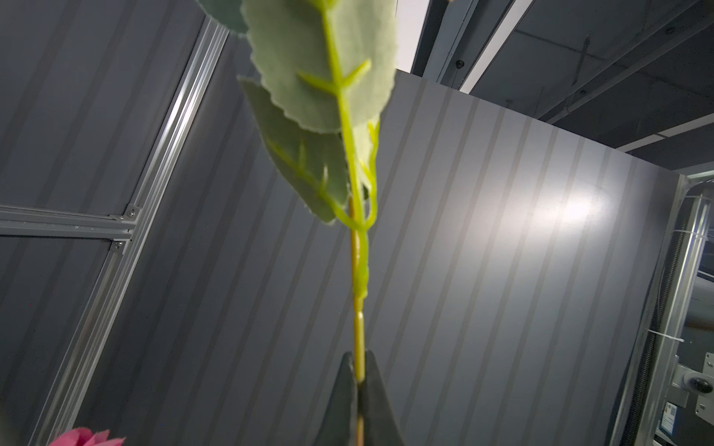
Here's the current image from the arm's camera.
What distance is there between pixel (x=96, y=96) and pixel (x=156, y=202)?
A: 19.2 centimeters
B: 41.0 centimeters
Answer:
A
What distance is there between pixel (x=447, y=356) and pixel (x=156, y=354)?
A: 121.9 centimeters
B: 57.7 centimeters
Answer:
B
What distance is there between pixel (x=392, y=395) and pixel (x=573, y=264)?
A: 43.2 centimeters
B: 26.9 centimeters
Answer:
A
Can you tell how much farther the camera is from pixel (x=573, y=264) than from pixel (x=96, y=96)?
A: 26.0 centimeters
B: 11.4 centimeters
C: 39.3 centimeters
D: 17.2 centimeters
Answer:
B
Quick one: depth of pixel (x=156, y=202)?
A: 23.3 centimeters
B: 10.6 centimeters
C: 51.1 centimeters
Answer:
C
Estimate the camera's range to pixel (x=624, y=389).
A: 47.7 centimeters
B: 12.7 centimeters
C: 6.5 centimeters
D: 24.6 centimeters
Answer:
A
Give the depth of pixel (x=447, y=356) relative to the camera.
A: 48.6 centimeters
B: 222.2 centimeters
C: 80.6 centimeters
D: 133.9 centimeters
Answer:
A
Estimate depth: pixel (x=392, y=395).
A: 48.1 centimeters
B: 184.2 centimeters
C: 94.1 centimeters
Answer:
A
